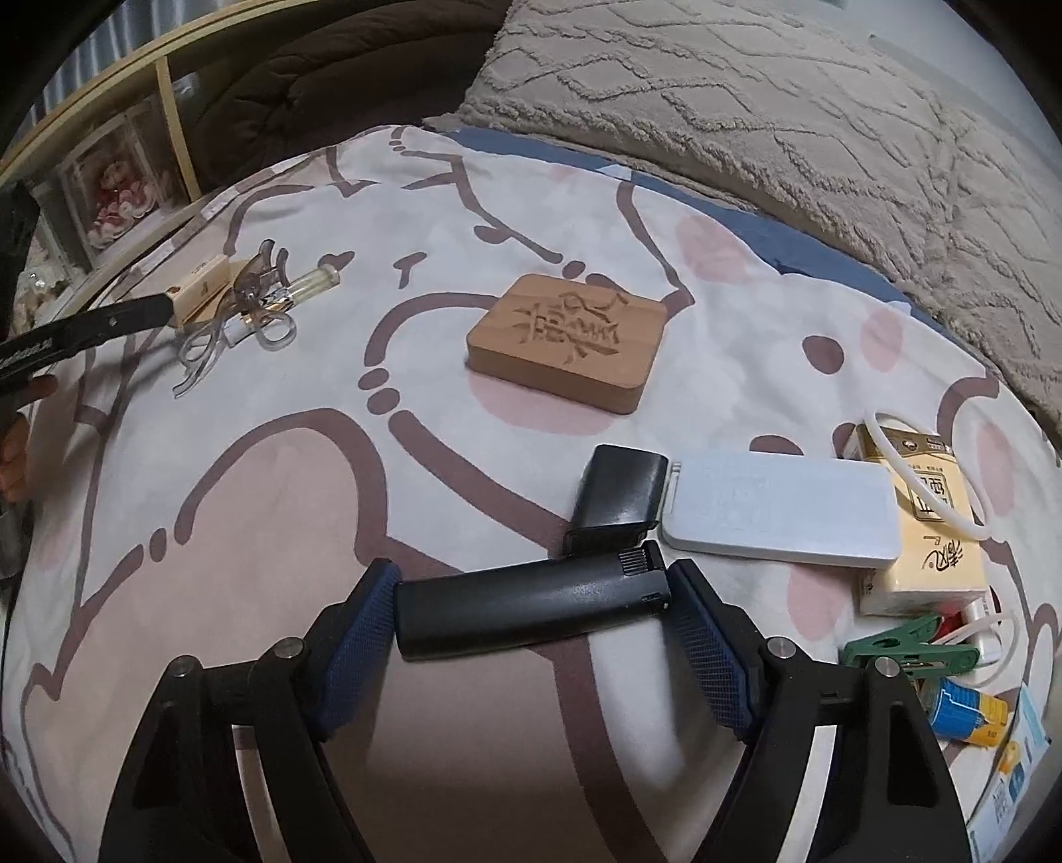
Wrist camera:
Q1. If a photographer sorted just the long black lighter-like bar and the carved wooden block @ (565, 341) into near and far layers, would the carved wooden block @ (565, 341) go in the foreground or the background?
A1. The background.

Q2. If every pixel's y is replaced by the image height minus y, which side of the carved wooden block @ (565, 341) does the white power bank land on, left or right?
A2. Right.

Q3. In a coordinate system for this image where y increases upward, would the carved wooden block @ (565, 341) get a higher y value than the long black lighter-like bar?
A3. Yes.

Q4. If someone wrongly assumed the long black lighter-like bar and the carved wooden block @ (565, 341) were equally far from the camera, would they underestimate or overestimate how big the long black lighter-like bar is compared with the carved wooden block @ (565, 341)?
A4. Overestimate.

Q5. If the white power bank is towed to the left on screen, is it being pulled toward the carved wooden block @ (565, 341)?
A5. Yes.

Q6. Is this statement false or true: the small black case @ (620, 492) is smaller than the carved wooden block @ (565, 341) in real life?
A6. True.

